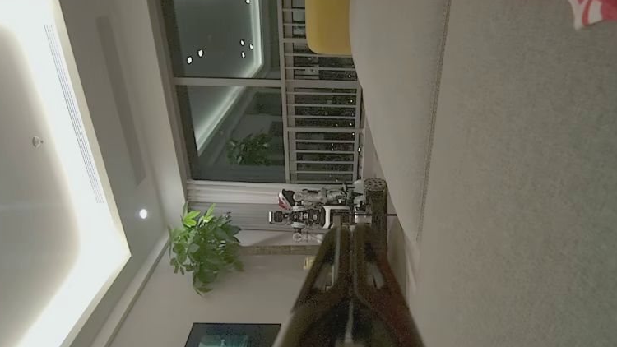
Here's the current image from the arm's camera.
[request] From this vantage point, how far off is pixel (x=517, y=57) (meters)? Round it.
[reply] 0.2
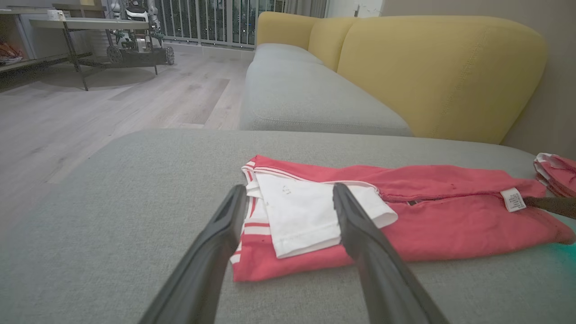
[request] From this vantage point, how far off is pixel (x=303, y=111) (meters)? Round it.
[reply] 0.7
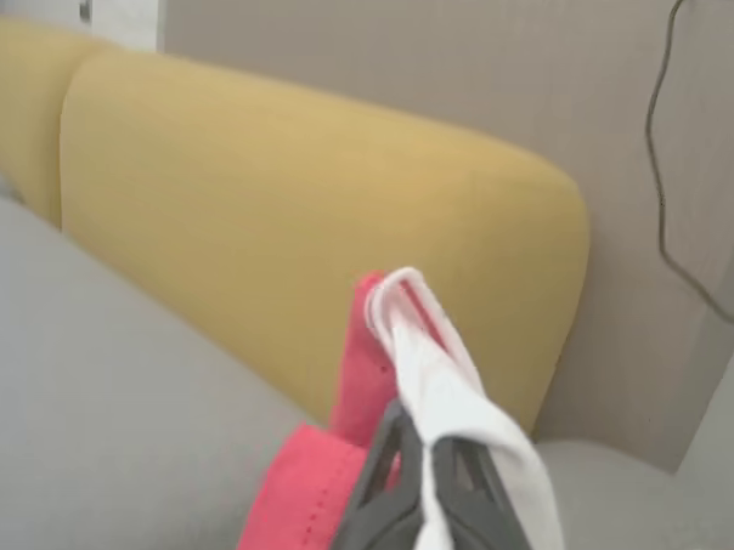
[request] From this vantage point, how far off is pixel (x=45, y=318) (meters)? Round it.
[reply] 0.8
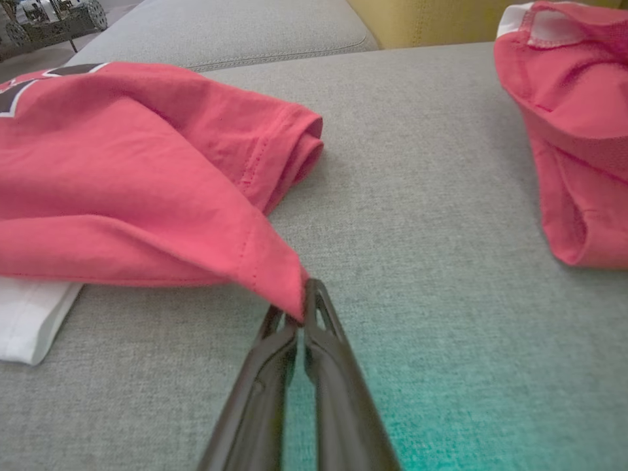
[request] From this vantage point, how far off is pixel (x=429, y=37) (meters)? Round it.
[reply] 0.5
